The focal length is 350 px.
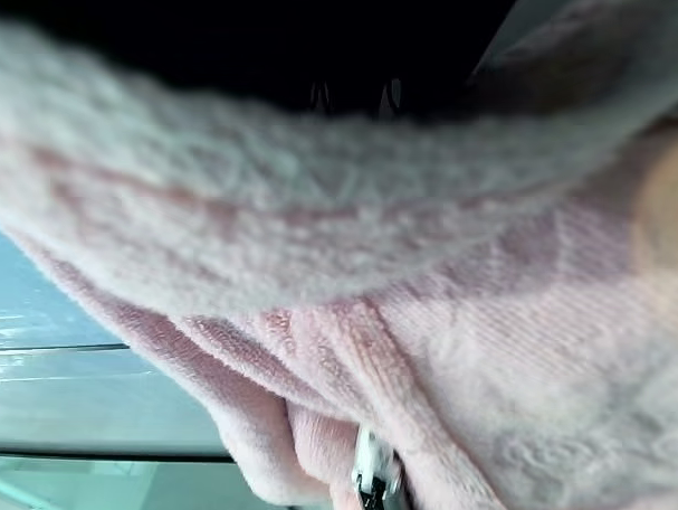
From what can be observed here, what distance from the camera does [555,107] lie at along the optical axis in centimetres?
8.4

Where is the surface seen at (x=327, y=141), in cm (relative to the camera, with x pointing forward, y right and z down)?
(7.9, -0.3, -2.5)

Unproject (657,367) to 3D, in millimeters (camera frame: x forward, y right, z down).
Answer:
(82, 71, 25)

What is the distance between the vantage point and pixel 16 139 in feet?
0.25

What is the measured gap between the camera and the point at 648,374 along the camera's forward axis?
82mm

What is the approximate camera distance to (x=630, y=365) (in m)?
0.08

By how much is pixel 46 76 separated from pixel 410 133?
0.08 meters

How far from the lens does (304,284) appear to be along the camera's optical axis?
0.288ft

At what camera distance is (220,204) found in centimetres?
8.2

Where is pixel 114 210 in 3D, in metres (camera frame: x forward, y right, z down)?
(0.084, -0.055, -0.011)

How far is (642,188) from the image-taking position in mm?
78

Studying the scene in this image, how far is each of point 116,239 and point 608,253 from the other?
0.12m

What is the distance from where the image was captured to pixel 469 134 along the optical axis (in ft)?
0.26

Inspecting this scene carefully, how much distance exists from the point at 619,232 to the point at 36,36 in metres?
0.13

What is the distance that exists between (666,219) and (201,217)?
101 millimetres

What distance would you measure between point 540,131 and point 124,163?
9.2 cm

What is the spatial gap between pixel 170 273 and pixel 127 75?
0.05 metres

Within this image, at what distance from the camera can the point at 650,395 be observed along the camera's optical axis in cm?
8.3
